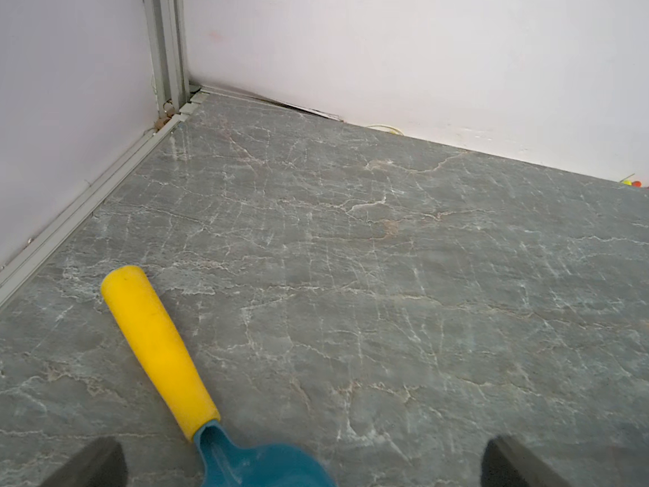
the yellow handle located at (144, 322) side-to-side offset from the fingertips: left: 8.1 centimetres
forward distance from fingertips along the tool axis to the yellow handle: 9.8 centimetres
